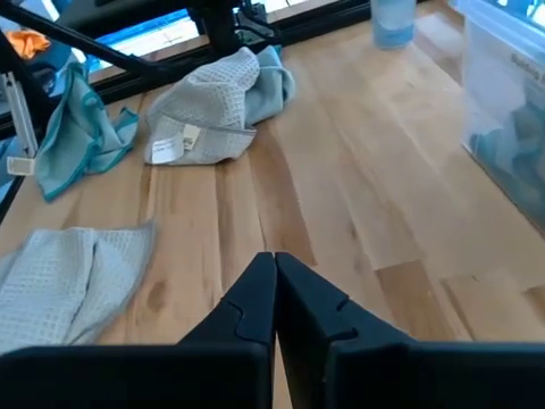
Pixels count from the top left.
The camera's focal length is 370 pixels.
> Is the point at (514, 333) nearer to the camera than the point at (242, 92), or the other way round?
The point at (514, 333)
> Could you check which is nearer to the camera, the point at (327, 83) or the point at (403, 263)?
The point at (403, 263)
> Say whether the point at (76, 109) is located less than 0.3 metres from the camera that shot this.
No
